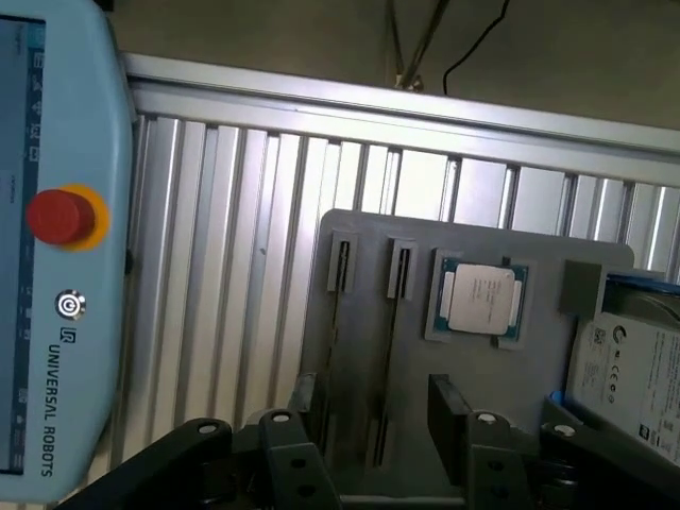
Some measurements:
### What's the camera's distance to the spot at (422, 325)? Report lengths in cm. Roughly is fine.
27 cm or so.

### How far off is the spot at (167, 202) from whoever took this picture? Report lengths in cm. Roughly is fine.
Maybe 28 cm.

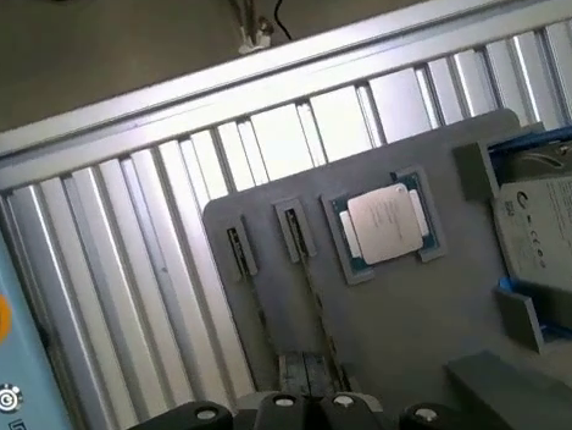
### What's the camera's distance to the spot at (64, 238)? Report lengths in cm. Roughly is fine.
31 cm or so.

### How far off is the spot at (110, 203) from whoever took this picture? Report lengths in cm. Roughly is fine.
Maybe 31 cm.

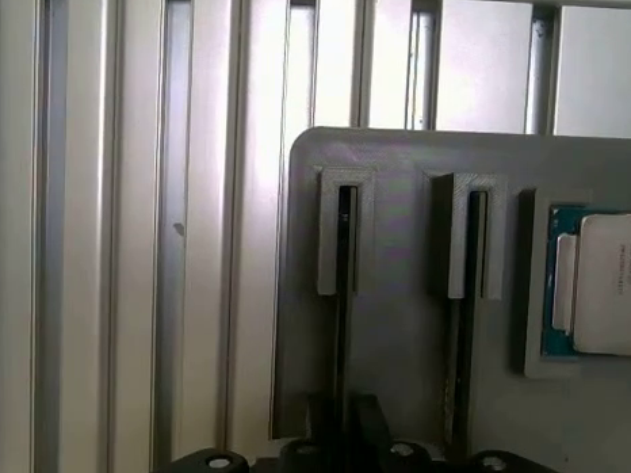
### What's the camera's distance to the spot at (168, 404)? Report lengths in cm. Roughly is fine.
18 cm or so.

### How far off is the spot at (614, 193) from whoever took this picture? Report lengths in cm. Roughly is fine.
Maybe 17 cm.

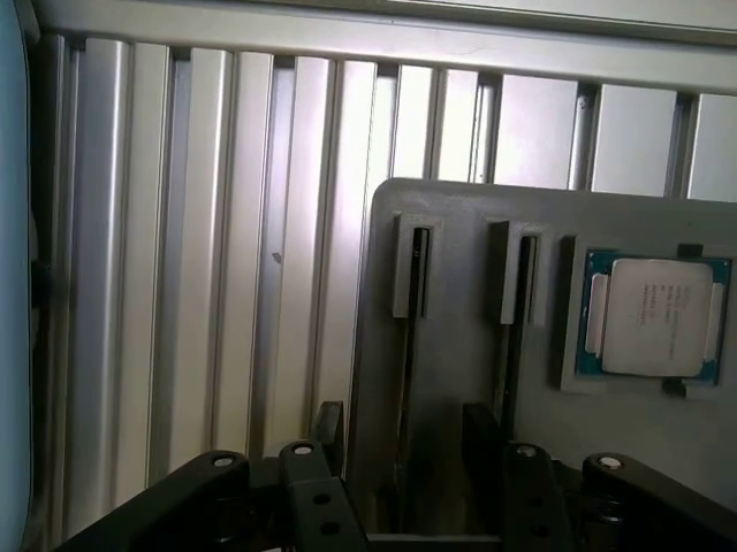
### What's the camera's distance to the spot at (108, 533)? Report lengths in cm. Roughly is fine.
7 cm or so.

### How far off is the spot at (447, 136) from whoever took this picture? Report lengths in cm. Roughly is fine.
Maybe 18 cm.

